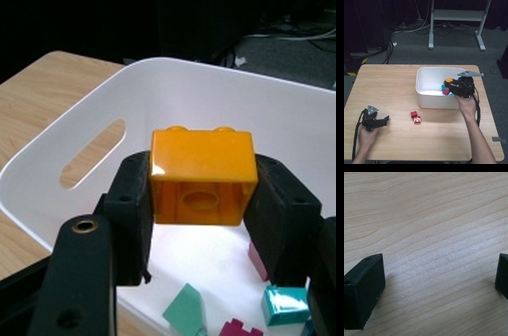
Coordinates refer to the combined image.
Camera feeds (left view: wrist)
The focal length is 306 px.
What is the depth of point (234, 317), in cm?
25.6
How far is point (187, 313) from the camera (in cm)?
22.9
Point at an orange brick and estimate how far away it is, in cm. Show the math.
Position in the image: (203, 185)
Edge pixels: (151, 174), (259, 177)
Apparent size = √((259 - 151)² + (177 - 174)²) = 108 px
Physical size ≈ 3.2 cm
Depth = focal length · physical size / apparent size = 306 · 3.2 / 108 = 9.1 cm
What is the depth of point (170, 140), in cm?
9.7
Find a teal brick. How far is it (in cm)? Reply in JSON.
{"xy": [283, 305], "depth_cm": 23.0}
